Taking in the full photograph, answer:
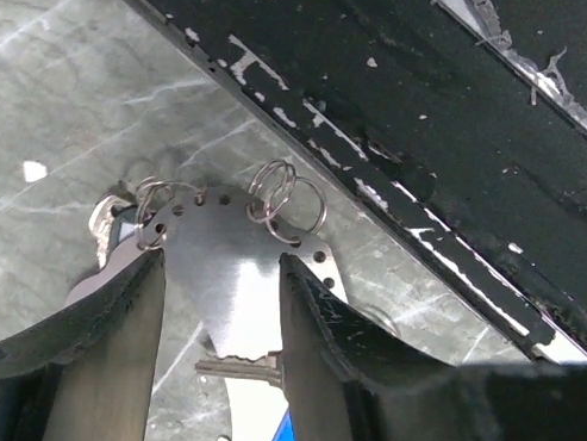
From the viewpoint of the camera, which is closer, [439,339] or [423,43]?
[423,43]

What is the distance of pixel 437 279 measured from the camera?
7.33 inches

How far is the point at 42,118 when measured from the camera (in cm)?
18.5

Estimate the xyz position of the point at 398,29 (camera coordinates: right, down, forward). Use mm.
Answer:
(34, -62, 168)

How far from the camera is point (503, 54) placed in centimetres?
16.4

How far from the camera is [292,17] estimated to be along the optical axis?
0.170 meters

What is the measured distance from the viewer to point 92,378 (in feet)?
0.241

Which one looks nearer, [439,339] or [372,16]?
[372,16]

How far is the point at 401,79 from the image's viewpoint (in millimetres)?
171

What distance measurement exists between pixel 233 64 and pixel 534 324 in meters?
0.136

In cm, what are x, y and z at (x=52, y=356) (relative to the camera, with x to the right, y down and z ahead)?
(-3.5, 2.0, 7.3)

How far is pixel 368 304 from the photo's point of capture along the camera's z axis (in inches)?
7.49

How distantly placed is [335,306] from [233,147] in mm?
95

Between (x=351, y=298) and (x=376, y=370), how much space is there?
120mm

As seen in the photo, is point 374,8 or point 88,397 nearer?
point 88,397

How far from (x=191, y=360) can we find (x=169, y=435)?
0.117 feet

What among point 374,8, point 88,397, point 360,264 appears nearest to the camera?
point 88,397

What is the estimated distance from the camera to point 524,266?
0.182 metres

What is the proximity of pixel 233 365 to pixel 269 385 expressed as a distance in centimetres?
1.6

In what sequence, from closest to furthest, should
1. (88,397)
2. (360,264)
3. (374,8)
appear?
(88,397)
(374,8)
(360,264)

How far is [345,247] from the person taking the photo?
186mm

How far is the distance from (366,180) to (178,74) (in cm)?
7.6

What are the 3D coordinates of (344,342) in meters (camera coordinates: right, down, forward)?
(0.008, 0.019, 0.084)
